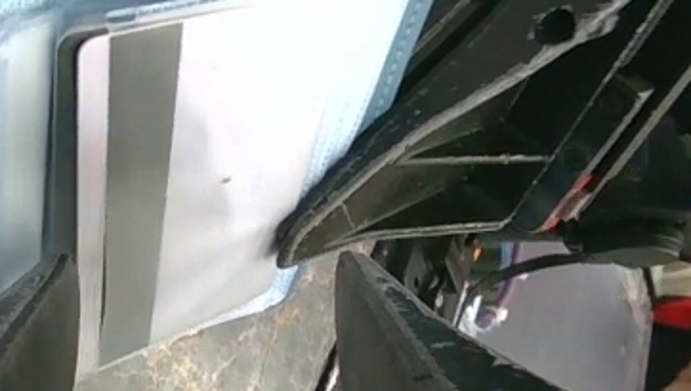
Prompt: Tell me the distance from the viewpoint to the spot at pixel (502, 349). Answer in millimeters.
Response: approximately 594 mm

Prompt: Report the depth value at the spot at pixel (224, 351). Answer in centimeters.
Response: approximately 31.7 cm

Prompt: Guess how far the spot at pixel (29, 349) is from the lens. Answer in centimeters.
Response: approximately 10.2 cm

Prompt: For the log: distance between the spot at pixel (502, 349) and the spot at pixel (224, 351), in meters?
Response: approximately 0.320 m

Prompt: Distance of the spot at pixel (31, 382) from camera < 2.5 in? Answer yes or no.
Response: no

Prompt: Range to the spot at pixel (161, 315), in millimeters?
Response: approximately 176 mm

